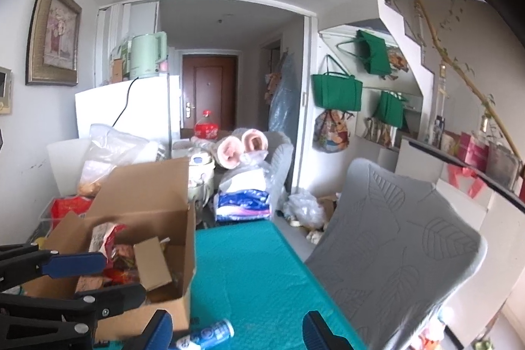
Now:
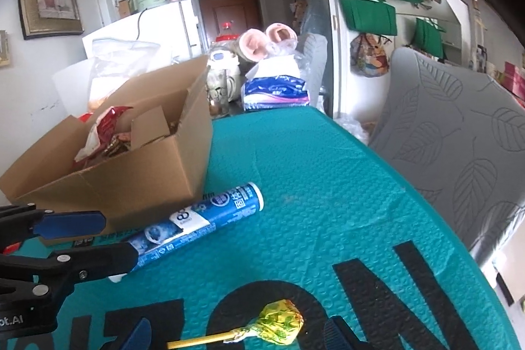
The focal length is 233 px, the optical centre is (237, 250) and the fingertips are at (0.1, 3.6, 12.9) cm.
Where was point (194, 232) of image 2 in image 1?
out of view
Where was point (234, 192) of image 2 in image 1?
[216, 328]
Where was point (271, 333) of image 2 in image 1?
out of view
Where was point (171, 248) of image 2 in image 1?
out of view
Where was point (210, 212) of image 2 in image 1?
[201, 342]
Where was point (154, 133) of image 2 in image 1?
[158, 276]
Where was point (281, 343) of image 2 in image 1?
out of view
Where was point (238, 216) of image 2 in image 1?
[218, 343]
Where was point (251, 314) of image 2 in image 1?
out of view
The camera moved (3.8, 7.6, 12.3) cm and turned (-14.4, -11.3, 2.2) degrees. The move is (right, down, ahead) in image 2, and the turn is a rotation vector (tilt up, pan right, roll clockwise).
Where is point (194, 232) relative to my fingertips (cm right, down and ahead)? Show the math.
Match in image 1: out of view, so can't triangulate
Depth ≈ 18.4 cm
Right of the camera = (x - centre x) * depth / focal length = (194 - 237) * 18.4 / 233 = -3.4 cm
Down from the camera = (y - centre y) * depth / focal length = (232 - 250) * 18.4 / 233 = -1.4 cm
From the fingertips = (right, down, depth) - fingertips = (-3.4, -1.4, 18.4) - (0.1, 3.6, 12.9) = (-3.5, -5.0, 5.5) cm
Would closing now pinch that exact spot? no
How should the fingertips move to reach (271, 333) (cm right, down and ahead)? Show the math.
Match in image 1: out of view, so can't triangulate
Depth ≈ 12.2 cm
Right of the camera ≈ 1.8 cm
Down from the camera ≈ 4.6 cm
From the fingertips = (right, down, depth) - fingertips = (1.8, 4.6, 12.2) - (0.1, 3.6, 12.9) = (1.7, 1.0, -0.7) cm
Would closing now pinch that exact spot? yes
